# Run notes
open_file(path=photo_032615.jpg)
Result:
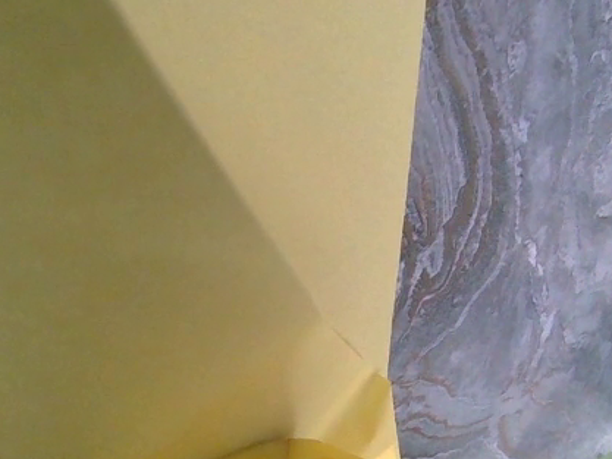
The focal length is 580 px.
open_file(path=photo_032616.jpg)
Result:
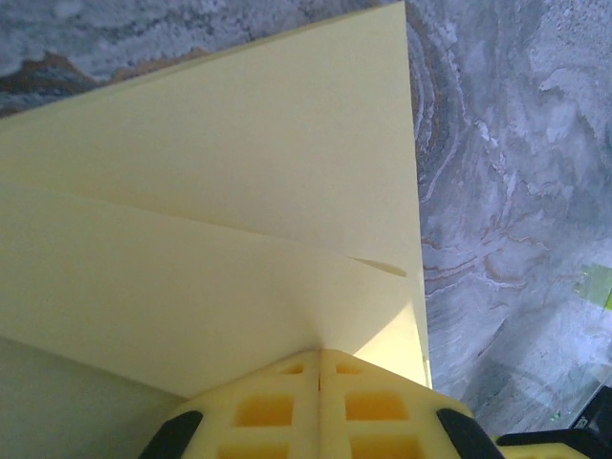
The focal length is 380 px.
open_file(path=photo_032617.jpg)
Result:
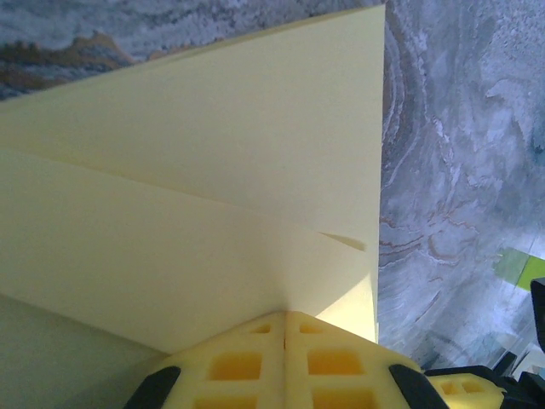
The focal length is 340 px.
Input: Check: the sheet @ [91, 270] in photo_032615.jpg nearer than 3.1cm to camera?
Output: No
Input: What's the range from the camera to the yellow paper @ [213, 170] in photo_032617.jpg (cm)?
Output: It's roughly 6.4cm from the lens.
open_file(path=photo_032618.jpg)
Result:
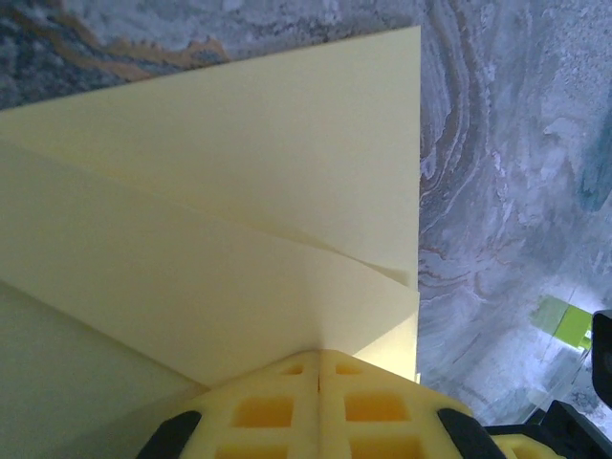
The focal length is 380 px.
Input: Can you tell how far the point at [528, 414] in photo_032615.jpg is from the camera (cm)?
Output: 16.7cm from the camera.
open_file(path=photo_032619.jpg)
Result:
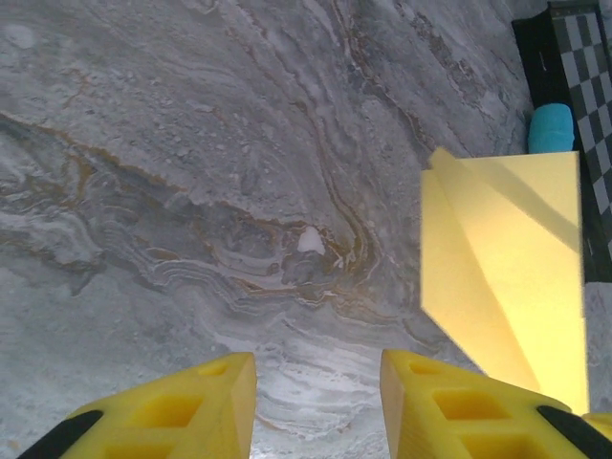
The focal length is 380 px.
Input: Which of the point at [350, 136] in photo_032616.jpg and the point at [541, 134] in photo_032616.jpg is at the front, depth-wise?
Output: The point at [350, 136] in photo_032616.jpg, by the look of it.
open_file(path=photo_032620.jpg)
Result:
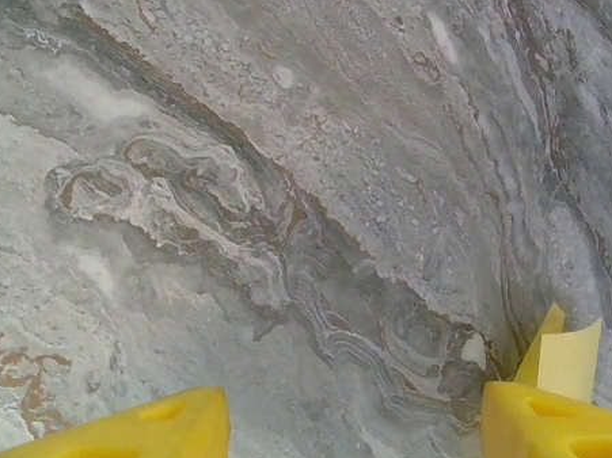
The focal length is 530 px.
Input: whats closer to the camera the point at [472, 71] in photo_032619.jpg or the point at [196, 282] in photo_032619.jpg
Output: The point at [196, 282] in photo_032619.jpg is the nearer one.
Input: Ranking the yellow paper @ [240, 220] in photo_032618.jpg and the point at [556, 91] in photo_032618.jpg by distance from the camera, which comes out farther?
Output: I think the point at [556, 91] in photo_032618.jpg.
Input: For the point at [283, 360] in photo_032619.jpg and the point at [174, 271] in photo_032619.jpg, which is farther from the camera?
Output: The more distant is the point at [283, 360] in photo_032619.jpg.
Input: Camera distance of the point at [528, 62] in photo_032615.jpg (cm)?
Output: That's 10.9cm.
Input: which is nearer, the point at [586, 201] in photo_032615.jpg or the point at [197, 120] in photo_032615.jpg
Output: The point at [197, 120] in photo_032615.jpg is closer.
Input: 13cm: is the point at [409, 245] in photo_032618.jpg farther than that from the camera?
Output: No
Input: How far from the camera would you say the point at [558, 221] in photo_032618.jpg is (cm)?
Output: It's roughly 20.1cm from the lens.
